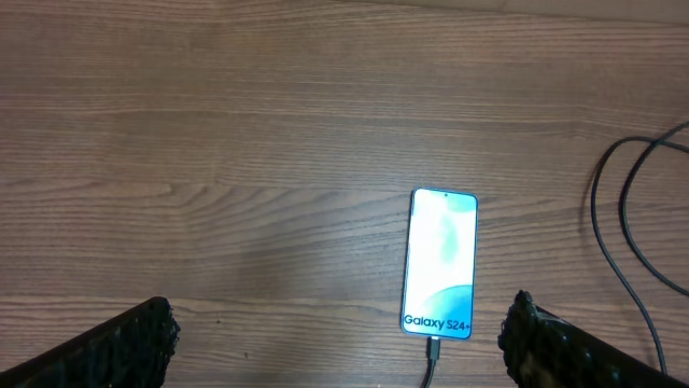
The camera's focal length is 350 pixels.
Operator: Distance of the phone from the lens?
Robot: Around 39.3 cm.
Operator: If you measured the phone with a tape, what would you get along its longest side?
Robot: Around 15.7 cm.
Operator: The phone width?
Robot: Around 7.4 cm.
